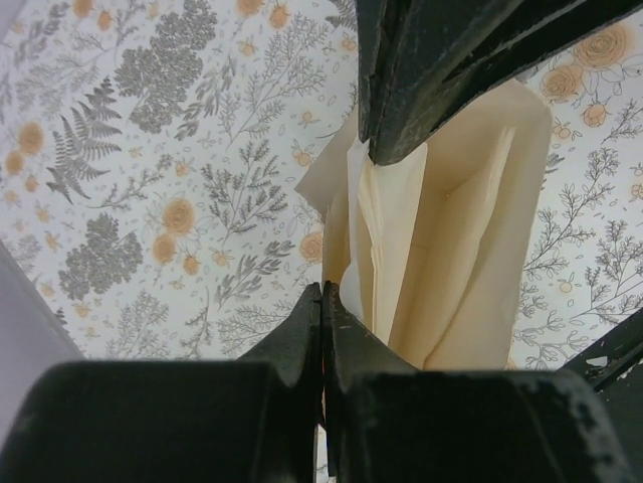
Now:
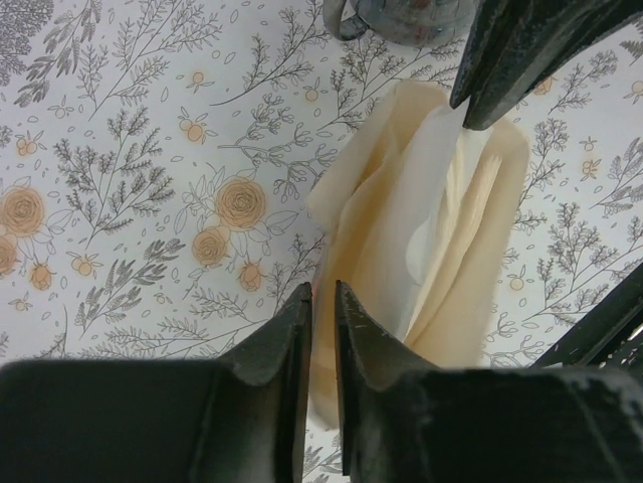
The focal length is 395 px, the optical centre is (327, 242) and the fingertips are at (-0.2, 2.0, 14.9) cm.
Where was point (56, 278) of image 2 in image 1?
[201, 266]
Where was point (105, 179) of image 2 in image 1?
[237, 194]
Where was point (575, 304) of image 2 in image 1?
[619, 307]
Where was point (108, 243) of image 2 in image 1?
[238, 242]
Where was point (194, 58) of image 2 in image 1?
[304, 101]
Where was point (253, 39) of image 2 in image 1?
[350, 85]
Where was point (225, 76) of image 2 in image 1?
[328, 115]
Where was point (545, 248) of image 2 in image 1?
[592, 258]
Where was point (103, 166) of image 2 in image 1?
[236, 184]
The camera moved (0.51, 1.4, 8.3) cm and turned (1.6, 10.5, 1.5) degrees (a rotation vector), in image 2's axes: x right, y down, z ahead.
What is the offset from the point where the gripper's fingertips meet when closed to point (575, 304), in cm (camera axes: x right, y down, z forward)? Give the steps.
Match in image 1: (619, 307)
Lens distortion: small
Corrected for the turn = (619, 307) rotated by (-1.6, -10.5, -1.5) degrees = (522, 305)
Parallax in x = 522 - 575 = -53 px
Pixels from centre = 522 - 327 = 195 px
Depth = (focal length * move right - pixels from centre * move ahead) / parallax = (395 * 0.51 - 195 * 8.3) / (-53) = (201.45 - 1618.5) / (-53) = -1417.05 / (-53) = 26.7 cm
Right of the camera: about 16.9 cm
Down from the camera: about 4.2 cm
Offset = (right, down, depth) - fingertips = (16.9, 4.2, 26.7) - (-0.2, 2.0, 14.9) = (17.1, 2.2, 11.8) cm
Would the fingertips close on that exact spot? no
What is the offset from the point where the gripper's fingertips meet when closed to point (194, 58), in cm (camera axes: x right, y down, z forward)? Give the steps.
Match in image 1: (304, 101)
Lens distortion: small
Corrected for the turn = (304, 101) rotated by (-1.6, -10.5, -1.5) degrees = (227, 111)
Parallax in y = 111 - 58 = 53 px
Pixels from centre = 111 - 242 = -131 px
Depth = (focal length * move down - pixels from centre * move ahead) / parallax = (395 * 1.4 - (-131) * 8.3) / 53 = (553 - (-1087.3)) / 53 = 1640.3 / 53 = 30.9 cm
Right of the camera = (x - centre x) * depth / focal length = (194 - 327) * 30.9 / 395 = -10.4 cm
Down from the camera = (y - centre y) * depth / focal length = (58 - 242) * 30.9 / 395 = -14.4 cm
Offset = (right, down, depth) - fingertips = (-10.4, -14.4, 30.9) - (-0.2, 2.0, 14.9) = (-10.2, -16.4, 16.0) cm
Would the fingertips close on that exact spot? no
